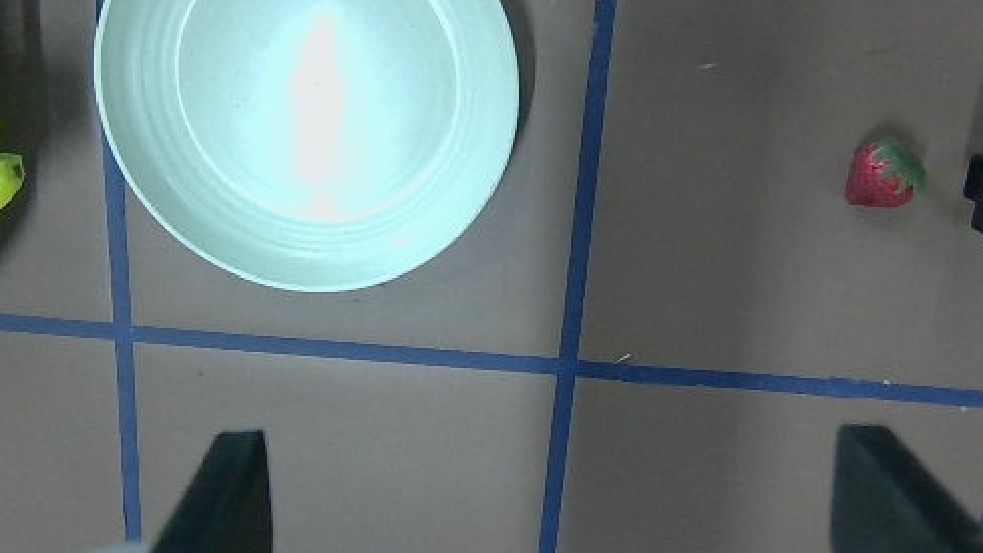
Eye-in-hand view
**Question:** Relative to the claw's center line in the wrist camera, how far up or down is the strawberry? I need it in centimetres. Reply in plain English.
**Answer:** Go 0.4 cm up.

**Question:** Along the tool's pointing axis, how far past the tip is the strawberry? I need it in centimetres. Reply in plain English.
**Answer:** Approx. 27.4 cm.

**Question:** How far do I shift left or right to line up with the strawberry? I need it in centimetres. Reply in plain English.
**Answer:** 16.5 cm to the right, roughly.

